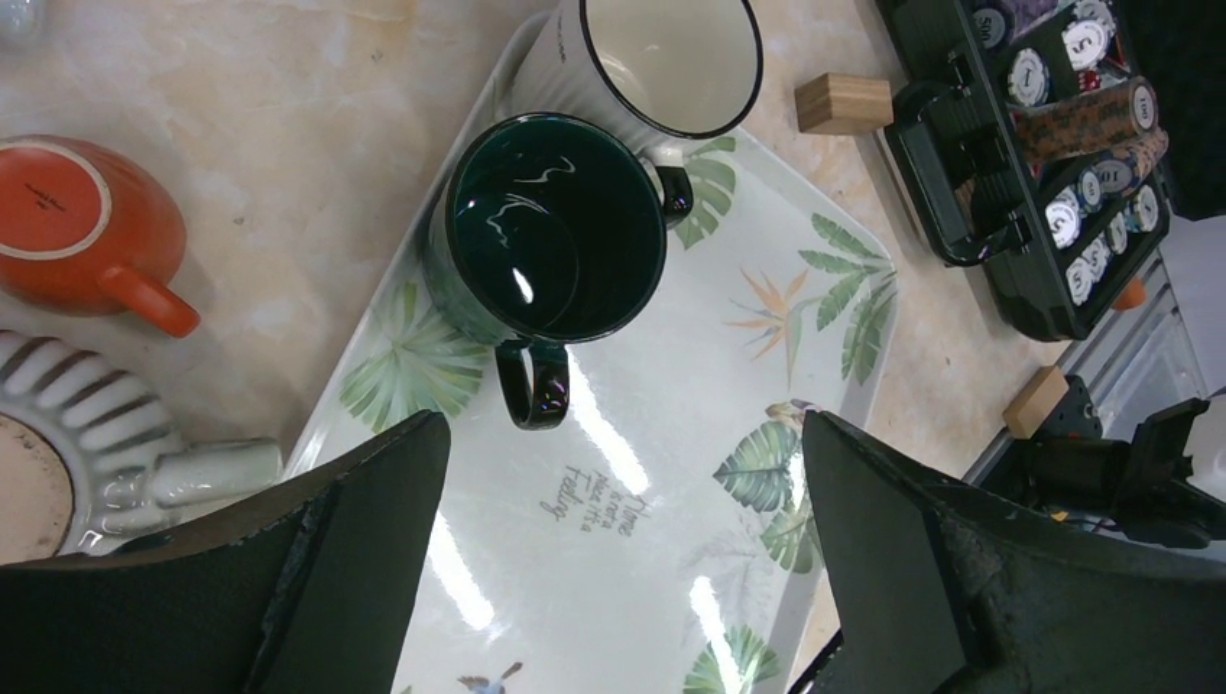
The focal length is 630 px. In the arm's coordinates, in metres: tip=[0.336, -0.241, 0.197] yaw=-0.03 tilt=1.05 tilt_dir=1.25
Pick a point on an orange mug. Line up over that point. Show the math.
Orange mug: pixel (91, 220)
Spot straight below the gripper: (462, 420)
Error right in the image ≈ -0.134 m
Error up in the image ≈ 0.064 m
Image right, in the arm's axes = (cos(yaw), sin(yaw)) = (cos(-0.03), sin(-0.03)) = (1.000, -0.030)
Image up, in the arm's axes = (-sin(yaw), cos(yaw)) = (0.030, 1.000)
Move = error right × image right + error up × image up = -0.134 × (1.000, -0.030) + 0.064 × (0.030, 1.000) = (-0.132, 0.068) m
New position = tip + move = (0.336, -0.241) + (-0.132, 0.068) = (0.204, -0.173) m
Length of the move = √((-0.132)² + 0.068²) = 0.148 m
Lined up to begin with (within 0.02 m)? 0.148 ≥ 0.02, so no
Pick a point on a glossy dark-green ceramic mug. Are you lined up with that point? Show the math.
Glossy dark-green ceramic mug: pixel (542, 256)
Spot straight below the gripper: (462, 420)
Error right in the image ≈ 0.035 m
Error up in the image ≈ 0.081 m
Image right, in the arm's axes = (cos(yaw), sin(yaw)) = (cos(-0.03), sin(-0.03)) = (1.000, -0.030)
Image up, in the arm's axes = (-sin(yaw), cos(yaw)) = (0.030, 1.000)
Move = error right × image right + error up × image up = 0.035 × (1.000, -0.030) + 0.081 × (0.030, 1.000) = (0.037, 0.080) m
New position = tip + move = (0.336, -0.241) + (0.037, 0.080) = (0.373, -0.161) m
Length of the move = √(0.037² + 0.080²) = 0.088 m
Lined up (within 0.02 m)? 0.088 ≥ 0.02, so no
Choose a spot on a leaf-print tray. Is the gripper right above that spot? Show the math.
Leaf-print tray: pixel (623, 567)
Spot straight below the gripper: (462, 420)
Error right in the image ≈ 0.090 m
Error up in the image ≈ -0.079 m
Image right, in the arm's axes = (cos(yaw), sin(yaw)) = (cos(-0.03), sin(-0.03)) = (1.000, -0.030)
Image up, in the arm's axes = (-sin(yaw), cos(yaw)) = (0.030, 1.000)
Move = error right × image right + error up × image up = 0.090 × (1.000, -0.030) + (-0.079) × (0.030, 1.000) = (0.088, -0.082) m
New position = tip + move = (0.336, -0.241) + (0.088, -0.082) = (0.424, -0.323) m
Length of the move = √(0.088² + (-0.082)²) = 0.120 m
Lined up (within 0.02 m)? 0.120 ≥ 0.02, so no
